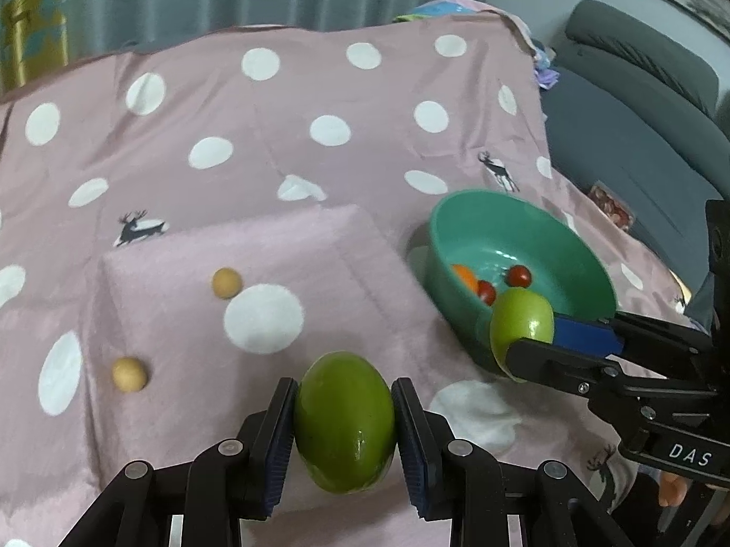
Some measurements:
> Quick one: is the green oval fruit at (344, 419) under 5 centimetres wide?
Yes
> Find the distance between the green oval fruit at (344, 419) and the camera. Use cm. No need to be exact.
Approximately 9 centimetres
